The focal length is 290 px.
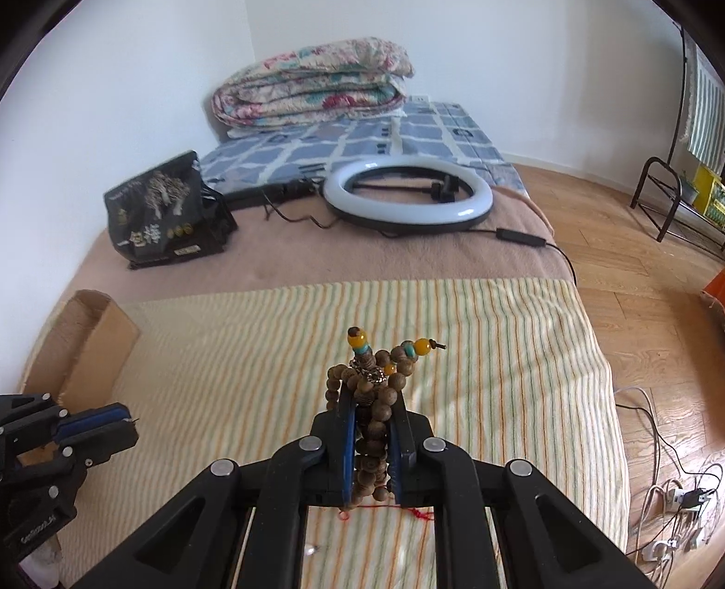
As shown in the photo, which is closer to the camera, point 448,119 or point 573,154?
point 448,119

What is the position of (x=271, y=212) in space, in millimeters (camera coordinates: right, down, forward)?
(-145, -134, 431)

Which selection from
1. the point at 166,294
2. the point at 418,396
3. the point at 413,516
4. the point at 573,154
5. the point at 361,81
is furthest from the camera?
the point at 573,154

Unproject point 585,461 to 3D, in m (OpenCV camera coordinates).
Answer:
(0.177, 0.128, 0.144)

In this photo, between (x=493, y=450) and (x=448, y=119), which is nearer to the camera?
(x=493, y=450)

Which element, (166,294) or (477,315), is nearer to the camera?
(477,315)

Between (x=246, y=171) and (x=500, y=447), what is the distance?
0.724m

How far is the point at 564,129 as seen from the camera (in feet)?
3.485

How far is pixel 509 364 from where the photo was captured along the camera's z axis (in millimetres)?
212

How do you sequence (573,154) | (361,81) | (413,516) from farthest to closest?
(573,154), (361,81), (413,516)

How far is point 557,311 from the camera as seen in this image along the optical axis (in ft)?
0.789

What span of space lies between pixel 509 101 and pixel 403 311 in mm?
1464

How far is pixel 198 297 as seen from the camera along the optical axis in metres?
0.304

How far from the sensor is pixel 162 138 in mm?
673

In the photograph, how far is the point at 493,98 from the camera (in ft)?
3.526

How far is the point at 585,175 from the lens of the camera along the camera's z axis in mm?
1209

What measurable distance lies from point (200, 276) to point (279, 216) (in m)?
0.151

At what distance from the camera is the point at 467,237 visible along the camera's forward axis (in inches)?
13.23

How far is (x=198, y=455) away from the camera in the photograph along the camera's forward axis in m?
0.181

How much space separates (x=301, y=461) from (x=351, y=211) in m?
0.314

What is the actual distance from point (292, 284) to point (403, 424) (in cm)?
24.7

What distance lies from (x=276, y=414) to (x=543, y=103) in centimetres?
168.3

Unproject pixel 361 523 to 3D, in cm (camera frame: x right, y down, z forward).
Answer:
(-0.1, 15.1, 14.5)
